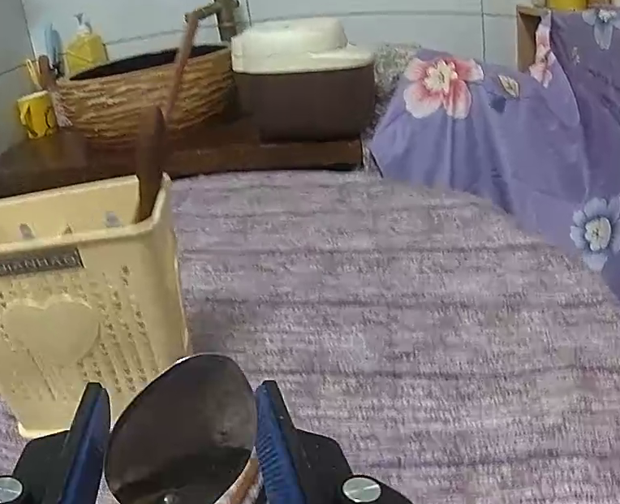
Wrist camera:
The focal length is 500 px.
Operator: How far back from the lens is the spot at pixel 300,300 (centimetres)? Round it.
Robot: 42 centimetres
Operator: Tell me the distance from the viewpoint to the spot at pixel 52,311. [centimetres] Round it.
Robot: 24 centimetres
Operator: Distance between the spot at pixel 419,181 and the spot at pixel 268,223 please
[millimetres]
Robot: 333 millimetres
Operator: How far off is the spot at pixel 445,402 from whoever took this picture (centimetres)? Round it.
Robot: 32 centimetres
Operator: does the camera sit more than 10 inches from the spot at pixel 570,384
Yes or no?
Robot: yes
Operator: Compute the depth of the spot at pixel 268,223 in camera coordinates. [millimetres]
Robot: 550 millimetres
